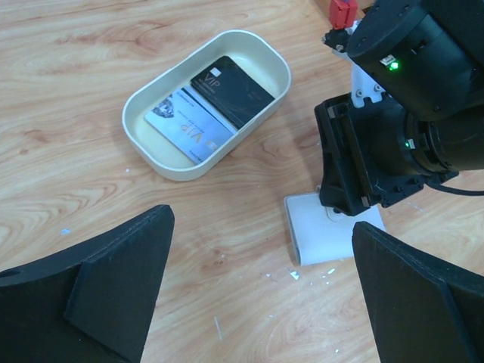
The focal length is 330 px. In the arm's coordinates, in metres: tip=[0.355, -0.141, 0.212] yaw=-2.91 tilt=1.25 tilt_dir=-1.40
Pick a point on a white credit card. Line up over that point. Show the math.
White credit card: at (178, 117)
Where the gripper would land: (224, 272)
Error right in the image ≈ -0.062 m
Error up in the image ≈ 0.161 m
Image right, in the arm's axes = (cos(yaw), sin(yaw)) = (cos(-2.91), sin(-2.91)) = (-0.973, -0.230)
Image up, in the arm's axes = (-sin(yaw), cos(yaw)) = (0.230, -0.973)
Move = error right × image right + error up × image up = -0.062 × (-0.973, -0.230) + 0.161 × (0.230, -0.973) = (0.097, -0.142) m
New position = tip + move = (0.355, -0.141) + (0.097, -0.142) = (0.452, -0.283) m
Length of the move = √(0.097² + (-0.142)²) = 0.172 m
Lined up before moving (within 0.02 m)? 0.172 ≥ 0.02, so no
